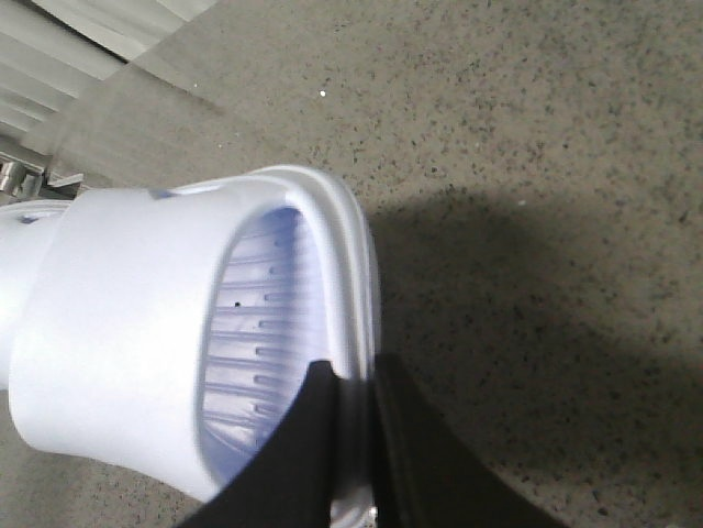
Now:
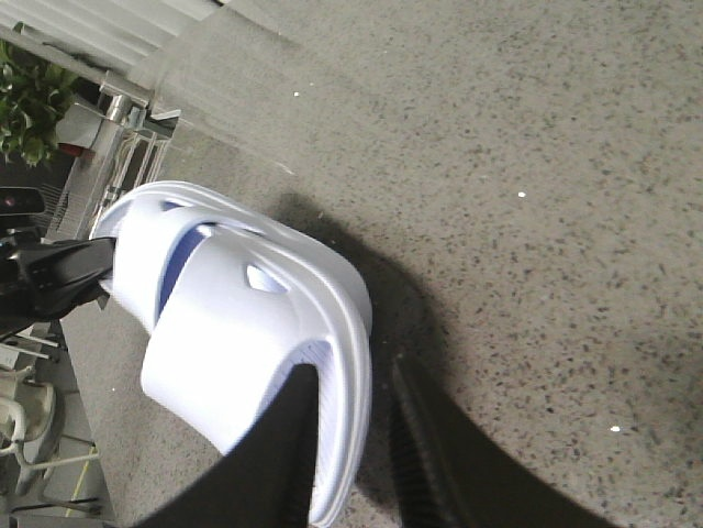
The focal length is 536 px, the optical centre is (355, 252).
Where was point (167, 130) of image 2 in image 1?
[67, 198]
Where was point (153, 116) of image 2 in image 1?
[50, 183]
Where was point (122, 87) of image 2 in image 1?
[14, 154]
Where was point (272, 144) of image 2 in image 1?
hidden
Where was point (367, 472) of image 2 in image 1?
out of view
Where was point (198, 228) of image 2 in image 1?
moved
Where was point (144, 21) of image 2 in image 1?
[39, 84]
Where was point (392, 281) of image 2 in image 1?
hidden
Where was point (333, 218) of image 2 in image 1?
hidden
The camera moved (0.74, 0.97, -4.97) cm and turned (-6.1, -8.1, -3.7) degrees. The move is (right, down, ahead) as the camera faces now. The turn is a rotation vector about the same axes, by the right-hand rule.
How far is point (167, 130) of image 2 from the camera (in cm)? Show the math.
Match in image 1: (67, 198)
Lens distortion: small
Corrected for the turn = (67, 198) rotated by (6.1, 8.1, 3.7) degrees = (160, 129)
Shift in x = 160 − 167 = -7 px, too small to triangulate
Depth by eye ≈ 99.9 cm
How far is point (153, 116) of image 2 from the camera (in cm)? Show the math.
Match in image 1: (50, 183)
Lens distortion: small
Corrected for the turn = (50, 183) rotated by (6.1, 8.1, 3.7) degrees = (145, 114)
Shift in x = 145 − 153 = -8 px, too small to triangulate
Depth by eye ≈ 103.2 cm
